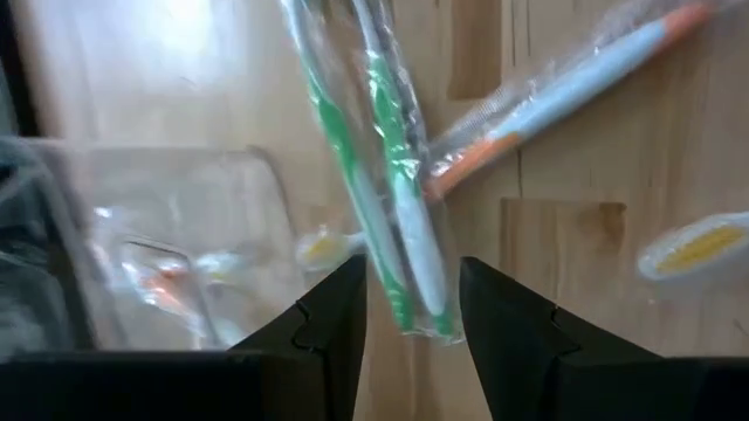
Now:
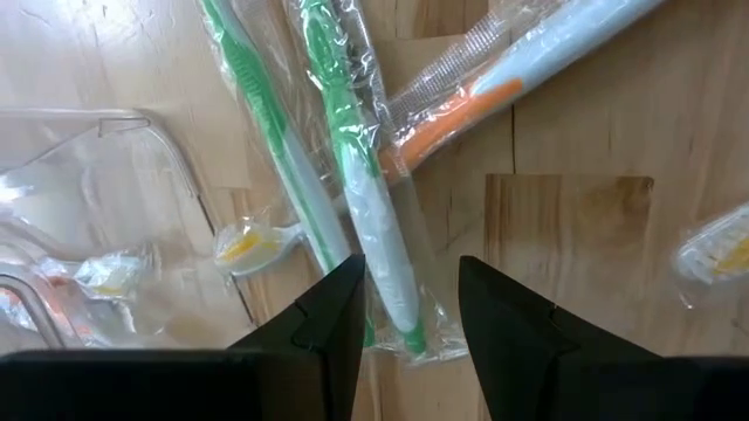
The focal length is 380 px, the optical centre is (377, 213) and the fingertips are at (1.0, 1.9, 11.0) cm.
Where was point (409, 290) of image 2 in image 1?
[440, 283]
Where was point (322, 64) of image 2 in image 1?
[384, 119]
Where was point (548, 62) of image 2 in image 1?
[537, 121]
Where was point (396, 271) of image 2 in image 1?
[430, 268]
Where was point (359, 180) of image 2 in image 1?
[406, 200]
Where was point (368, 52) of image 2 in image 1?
[415, 111]
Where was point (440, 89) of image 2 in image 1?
[467, 137]
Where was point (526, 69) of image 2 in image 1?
[522, 125]
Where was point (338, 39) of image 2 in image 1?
[396, 102]
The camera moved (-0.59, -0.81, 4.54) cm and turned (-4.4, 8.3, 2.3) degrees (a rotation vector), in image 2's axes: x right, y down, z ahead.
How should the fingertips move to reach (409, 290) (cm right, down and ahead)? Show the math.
In image 1: (440, 283)
Lens distortion: small
With the camera's turn undone = (440, 283) rotated by (4.4, -8.3, -2.3) degrees = (386, 251)
Disparity in y = 251 - 290 = -39 px
Pixels from centre = 251 - 213 = 38 px
Depth = (focal length * move down - pixels from centre * move ahead) / disparity = (380 * (-0.81) - 38 * 4.54) / (-39) = (-307.8 - 172.52) / (-39) = -480.32 / (-39) = 12.3 cm
Right of the camera = (x - centre x) * depth / focal length = (409 - 377) * 12.3 / 380 = 1.0 cm
Down from the camera = (y - centre y) * depth / focal length = (290 - 213) * 12.3 / 380 = 2.5 cm
From the fingertips = (right, down, depth) - fingertips = (1.0, 2.5, 12.3) - (1.0, 1.9, 11.0) = (0.0, 0.6, 1.3) cm
Between the fingers? maybe
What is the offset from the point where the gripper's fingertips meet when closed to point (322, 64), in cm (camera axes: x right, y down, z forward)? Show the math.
In image 1: (384, 119)
Lens distortion: small
With the camera's turn undone = (384, 119) rotated by (4.4, -8.3, -2.3) degrees = (324, 87)
Disparity in y = 87 - 64 = 23 px
Pixels from centre = 87 - 213 = -126 px
Depth = (focal length * move down - pixels from centre * move ahead) / disparity = (380 * (-0.81) - (-126) * 4.54) / 23 = (-307.8 - (-572.04)) / 23 = 264.24 / 23 = 11.5 cm
Right of the camera = (x - centre x) * depth / focal length = (322 - 377) * 11.5 / 380 = -1.7 cm
Down from the camera = (y - centre y) * depth / focal length = (64 - 213) * 11.5 / 380 = -4.5 cm
From the fingertips = (right, down, depth) - fingertips = (-1.7, -4.5, 11.5) - (1.0, 1.9, 11.0) = (-2.7, -6.4, 0.5) cm
Between the fingers? no
